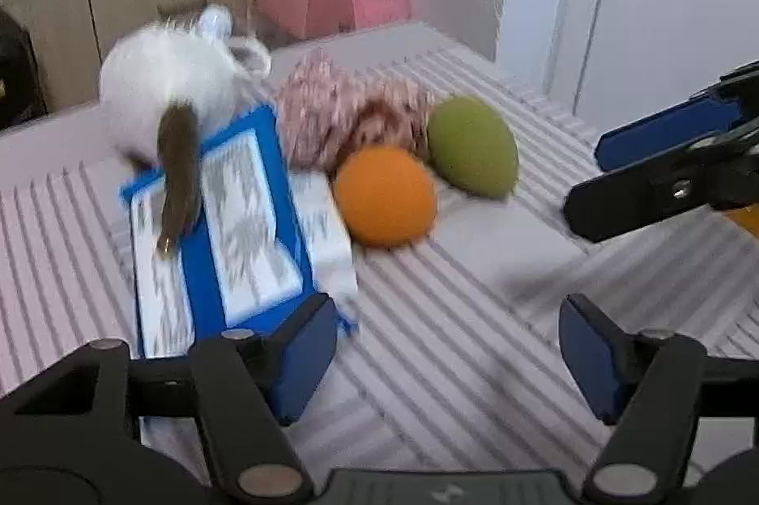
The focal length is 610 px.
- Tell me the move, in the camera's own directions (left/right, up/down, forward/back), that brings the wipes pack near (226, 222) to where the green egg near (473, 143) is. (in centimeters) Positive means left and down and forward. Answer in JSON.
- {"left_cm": -9.6, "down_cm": -3.2, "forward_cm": 7.1}
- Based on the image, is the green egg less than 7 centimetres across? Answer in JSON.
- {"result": true}
